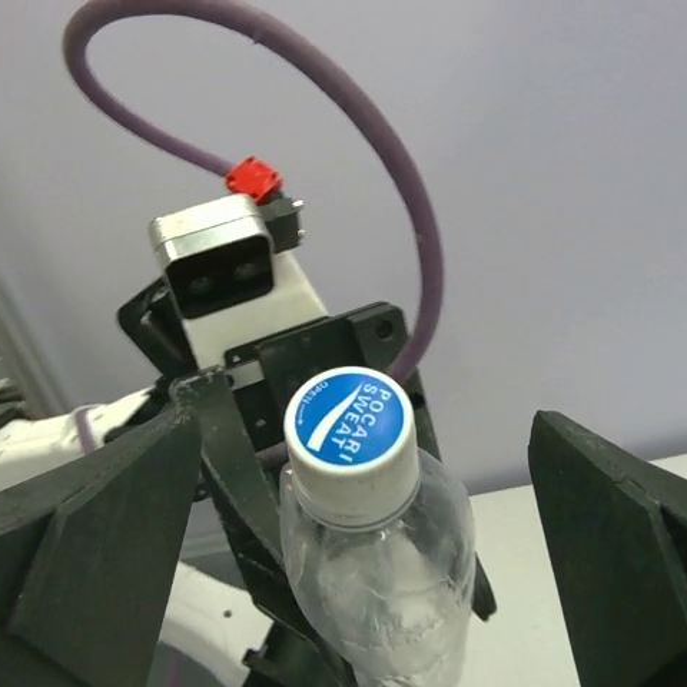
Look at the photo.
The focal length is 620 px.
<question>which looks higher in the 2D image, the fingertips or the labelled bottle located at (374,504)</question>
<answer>The fingertips are higher in the 2D image.</answer>
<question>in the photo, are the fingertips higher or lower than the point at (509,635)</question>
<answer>In the photo, the fingertips appear higher than the point at (509,635).</answer>
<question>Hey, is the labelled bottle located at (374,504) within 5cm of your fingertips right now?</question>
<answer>Yes</answer>
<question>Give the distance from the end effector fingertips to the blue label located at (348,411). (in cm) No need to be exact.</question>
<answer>1cm, roughly.</answer>
